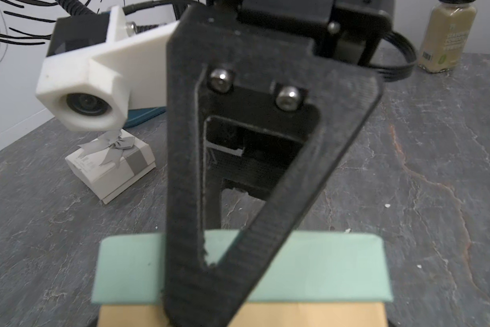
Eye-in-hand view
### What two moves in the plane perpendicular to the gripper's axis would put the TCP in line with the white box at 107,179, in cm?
15.1 cm left / 7.4 cm down

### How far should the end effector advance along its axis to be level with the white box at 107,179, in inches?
7.6 in

